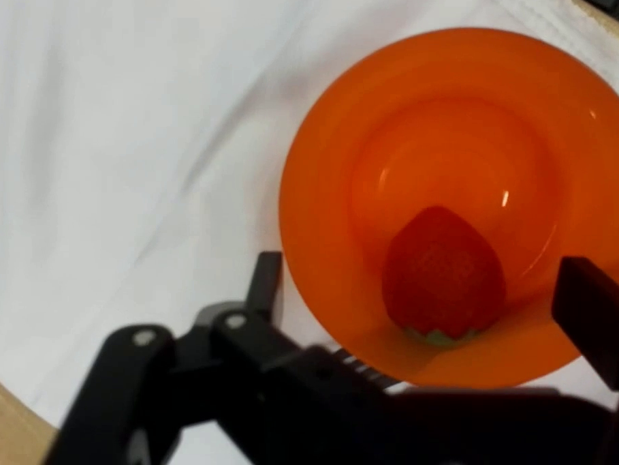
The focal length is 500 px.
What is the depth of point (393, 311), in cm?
18.2
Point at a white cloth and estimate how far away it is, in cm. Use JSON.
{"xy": [107, 94], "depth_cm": 23.2}
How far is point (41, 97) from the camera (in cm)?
23.9
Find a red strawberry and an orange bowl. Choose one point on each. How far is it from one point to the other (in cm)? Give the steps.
Red strawberry: pixel (443, 283), depth: about 17.4 cm
Orange bowl: pixel (470, 125), depth: about 18.6 cm
Gap across the image: about 5.9 cm
Depth gap = 18.6 - 17.4 = 1.2 cm
Straight-line distance = sqrt(gap across the image^2 + depth gap^2) = sqrt(5.9^2 + 1.2^2) = 6.0 cm
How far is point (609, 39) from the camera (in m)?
0.187
